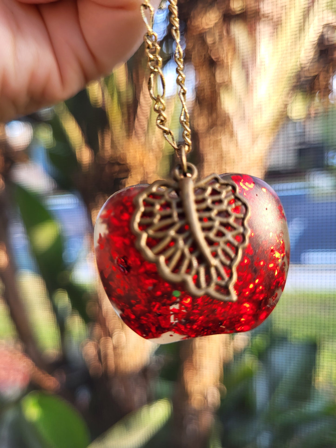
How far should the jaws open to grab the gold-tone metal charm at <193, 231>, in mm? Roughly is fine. 22
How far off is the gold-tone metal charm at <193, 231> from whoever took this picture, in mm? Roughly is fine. 88
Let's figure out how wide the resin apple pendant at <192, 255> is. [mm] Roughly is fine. 39
